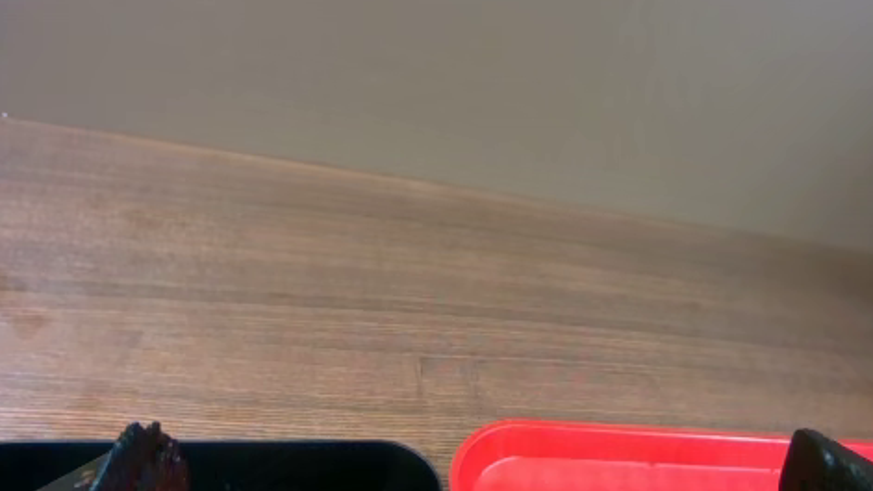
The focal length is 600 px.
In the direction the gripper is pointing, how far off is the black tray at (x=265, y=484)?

115 millimetres

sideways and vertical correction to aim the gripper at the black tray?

92 millimetres to the left and 130 millimetres down

